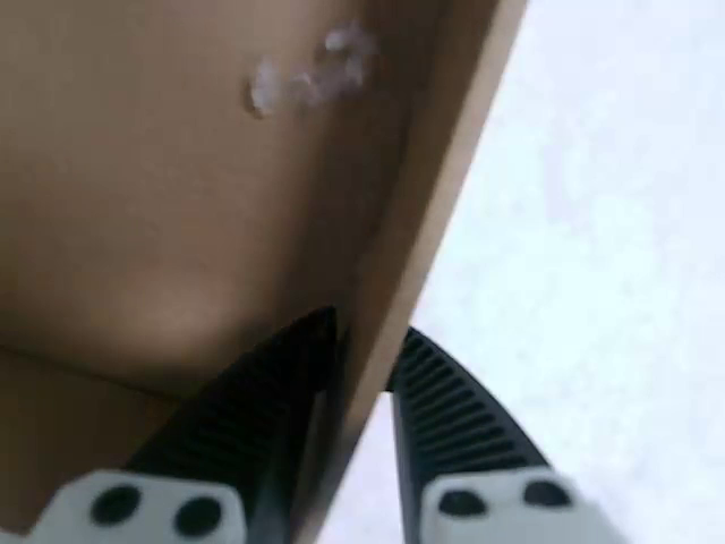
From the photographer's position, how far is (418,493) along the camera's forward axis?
0.269 feet

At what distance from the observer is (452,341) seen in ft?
0.469

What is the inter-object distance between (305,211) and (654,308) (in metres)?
0.099

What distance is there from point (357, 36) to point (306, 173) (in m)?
0.035

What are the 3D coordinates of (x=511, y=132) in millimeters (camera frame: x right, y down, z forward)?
(36, -36, 131)

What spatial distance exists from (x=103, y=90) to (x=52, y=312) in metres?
0.059

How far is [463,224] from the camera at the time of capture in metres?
0.136

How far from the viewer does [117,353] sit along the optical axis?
139 millimetres

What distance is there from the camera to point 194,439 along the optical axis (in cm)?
8.9

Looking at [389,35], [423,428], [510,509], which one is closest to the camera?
[510,509]

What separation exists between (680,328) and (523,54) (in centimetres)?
8.6

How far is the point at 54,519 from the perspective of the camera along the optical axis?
6.8 cm

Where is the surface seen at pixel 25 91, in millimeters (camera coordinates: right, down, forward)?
(-82, -43, 120)

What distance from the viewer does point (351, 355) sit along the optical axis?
0.367 ft

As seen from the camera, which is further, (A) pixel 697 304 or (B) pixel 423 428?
(A) pixel 697 304

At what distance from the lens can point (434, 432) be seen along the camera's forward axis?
0.094m

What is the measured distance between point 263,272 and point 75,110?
59 millimetres

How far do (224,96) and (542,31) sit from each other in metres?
0.079

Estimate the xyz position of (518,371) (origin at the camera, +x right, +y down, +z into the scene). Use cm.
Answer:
(4.1, 2.8, 14.5)

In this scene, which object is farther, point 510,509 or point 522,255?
point 522,255

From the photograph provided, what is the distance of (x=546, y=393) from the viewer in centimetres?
14.7

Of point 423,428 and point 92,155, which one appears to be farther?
point 92,155

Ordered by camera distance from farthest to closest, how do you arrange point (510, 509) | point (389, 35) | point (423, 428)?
point (389, 35)
point (423, 428)
point (510, 509)
